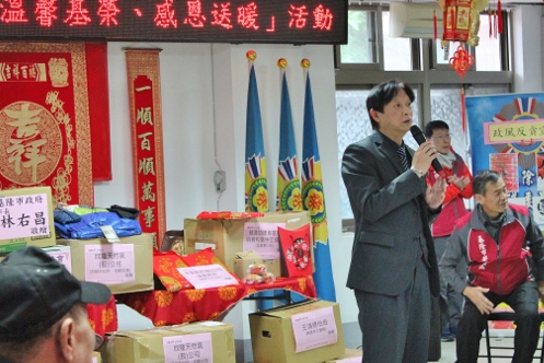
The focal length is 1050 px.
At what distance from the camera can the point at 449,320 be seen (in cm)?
709

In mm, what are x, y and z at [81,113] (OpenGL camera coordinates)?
(-1125, 404, -6199)

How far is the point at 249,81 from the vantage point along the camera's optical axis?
6680 mm

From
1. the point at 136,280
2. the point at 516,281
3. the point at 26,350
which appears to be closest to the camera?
the point at 26,350

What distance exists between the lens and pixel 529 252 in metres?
5.68

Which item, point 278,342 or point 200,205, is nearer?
point 278,342

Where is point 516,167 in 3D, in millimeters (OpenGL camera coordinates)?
(1769, 99, -7677)

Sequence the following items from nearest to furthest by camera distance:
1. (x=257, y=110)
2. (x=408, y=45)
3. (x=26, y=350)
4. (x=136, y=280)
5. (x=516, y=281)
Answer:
(x=26, y=350) → (x=136, y=280) → (x=516, y=281) → (x=257, y=110) → (x=408, y=45)

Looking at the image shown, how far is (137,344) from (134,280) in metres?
0.33

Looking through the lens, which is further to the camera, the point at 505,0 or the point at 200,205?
the point at 505,0

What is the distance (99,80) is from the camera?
626cm

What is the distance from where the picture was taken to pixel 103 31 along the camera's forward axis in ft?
18.8

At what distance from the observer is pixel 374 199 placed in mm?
3752

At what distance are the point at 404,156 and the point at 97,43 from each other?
9.26 ft

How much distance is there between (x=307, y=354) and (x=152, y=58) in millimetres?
2365

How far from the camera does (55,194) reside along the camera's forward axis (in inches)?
240

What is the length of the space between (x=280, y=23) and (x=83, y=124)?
133 centimetres

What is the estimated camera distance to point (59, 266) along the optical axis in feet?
5.66

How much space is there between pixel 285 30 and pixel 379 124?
2.49 meters

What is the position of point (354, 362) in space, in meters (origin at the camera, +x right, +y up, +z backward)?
(0.40, -0.88, -5.14)

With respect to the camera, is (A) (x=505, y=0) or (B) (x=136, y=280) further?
(A) (x=505, y=0)

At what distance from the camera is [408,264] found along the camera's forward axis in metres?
3.78

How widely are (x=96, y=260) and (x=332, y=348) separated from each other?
1263 millimetres
